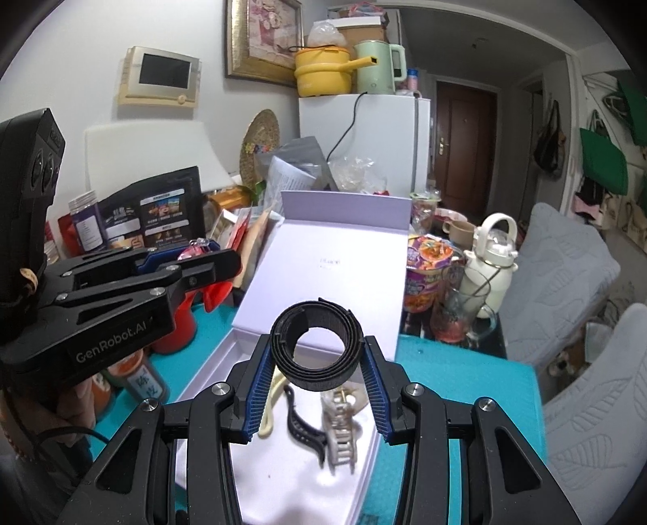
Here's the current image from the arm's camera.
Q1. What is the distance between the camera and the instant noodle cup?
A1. Its depth is about 407 millimeters.

